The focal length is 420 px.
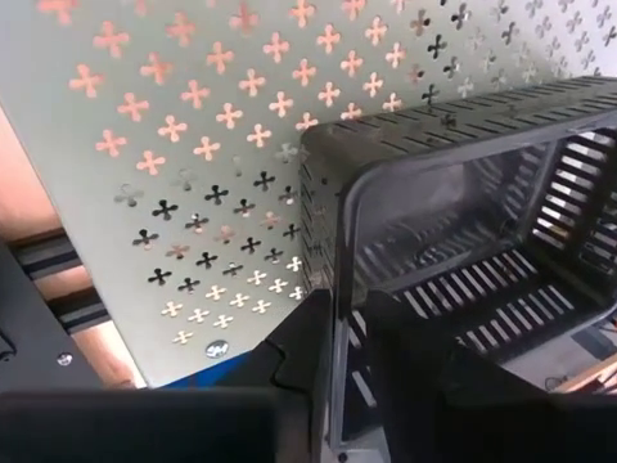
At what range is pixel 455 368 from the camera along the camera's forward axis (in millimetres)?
65

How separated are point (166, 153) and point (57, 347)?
24.4 centimetres

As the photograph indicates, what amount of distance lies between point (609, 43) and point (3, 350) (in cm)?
37.6

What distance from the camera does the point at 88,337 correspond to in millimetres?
302

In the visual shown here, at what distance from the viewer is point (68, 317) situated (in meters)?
0.284

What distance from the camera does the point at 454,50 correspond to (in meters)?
0.138

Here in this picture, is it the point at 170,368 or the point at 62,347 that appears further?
the point at 62,347

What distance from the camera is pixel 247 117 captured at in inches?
4.67

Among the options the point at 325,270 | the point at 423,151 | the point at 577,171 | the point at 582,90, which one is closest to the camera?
the point at 423,151

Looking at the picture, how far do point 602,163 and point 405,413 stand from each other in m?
0.158

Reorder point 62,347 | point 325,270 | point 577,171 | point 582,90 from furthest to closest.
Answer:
point 62,347
point 577,171
point 582,90
point 325,270

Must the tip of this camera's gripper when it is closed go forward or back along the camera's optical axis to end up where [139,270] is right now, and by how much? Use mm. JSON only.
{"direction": "forward", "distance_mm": 23}

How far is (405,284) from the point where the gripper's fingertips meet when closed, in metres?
0.097

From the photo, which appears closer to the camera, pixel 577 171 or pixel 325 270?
pixel 325 270

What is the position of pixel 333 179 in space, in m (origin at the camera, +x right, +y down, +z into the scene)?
(0.006, -0.012, 0.100)

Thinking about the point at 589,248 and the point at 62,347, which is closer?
the point at 589,248

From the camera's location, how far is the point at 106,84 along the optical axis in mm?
99

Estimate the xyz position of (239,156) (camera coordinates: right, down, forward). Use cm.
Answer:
(-2.0, -2.2, 12.4)

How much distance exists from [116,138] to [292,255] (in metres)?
0.073

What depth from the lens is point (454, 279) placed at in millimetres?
203

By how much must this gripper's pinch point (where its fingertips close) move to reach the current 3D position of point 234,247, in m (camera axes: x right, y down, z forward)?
(-0.037, -0.014, 0.034)

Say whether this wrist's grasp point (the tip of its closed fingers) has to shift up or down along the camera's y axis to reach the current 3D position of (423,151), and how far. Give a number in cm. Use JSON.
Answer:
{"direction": "up", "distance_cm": 3.7}

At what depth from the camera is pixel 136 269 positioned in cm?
13.1

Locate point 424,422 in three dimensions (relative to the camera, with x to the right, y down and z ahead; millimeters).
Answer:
(20, 33, 71)

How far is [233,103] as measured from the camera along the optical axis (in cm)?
11.5

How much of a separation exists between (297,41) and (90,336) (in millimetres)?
276

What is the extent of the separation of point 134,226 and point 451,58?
0.117 metres
